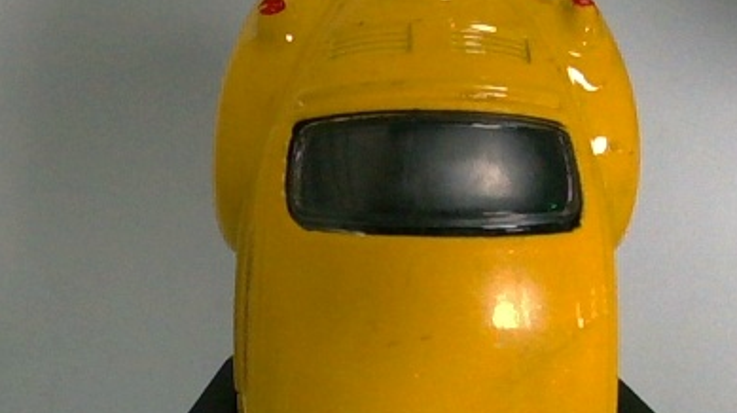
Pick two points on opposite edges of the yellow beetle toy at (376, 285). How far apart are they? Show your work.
Real span ≈ 3.6 cm
Opposite edges: (238, 287), (615, 283)
Span in the image = √((615 - 238)² + (287 - 283)²) = 377 px
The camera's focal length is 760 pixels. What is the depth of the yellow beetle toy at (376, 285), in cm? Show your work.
Depth = focal length · real span / span in the image = 760 · 3.6 / 377 = 7.3 cm
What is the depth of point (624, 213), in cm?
8.0
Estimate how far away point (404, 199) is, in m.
0.07
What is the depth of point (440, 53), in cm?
7.2
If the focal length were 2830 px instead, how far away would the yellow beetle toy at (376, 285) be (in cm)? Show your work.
Depth = focal length · real span / span in the image = 2830 · 3.6 / 377 = 27.0 cm
